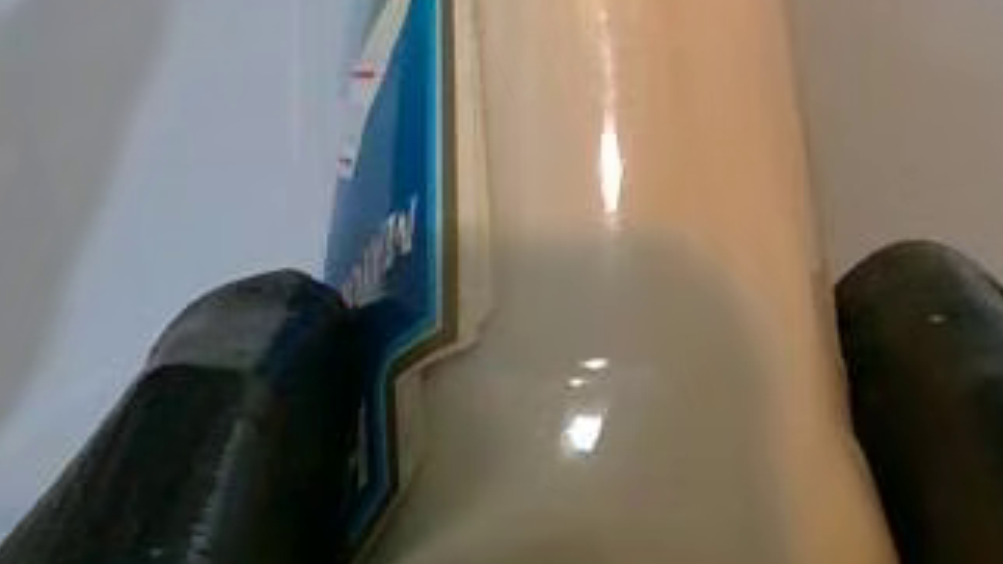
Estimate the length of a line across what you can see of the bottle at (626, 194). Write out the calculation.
True size: about 3.6 cm
Edge pixels: (341, 180), (810, 203)
Apparent size = sqrt((810 - 341)^2 + (203 - 180)^2) = 470 px
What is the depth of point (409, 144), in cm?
9.3
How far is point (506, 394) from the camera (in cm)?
7.7
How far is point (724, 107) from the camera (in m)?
0.087
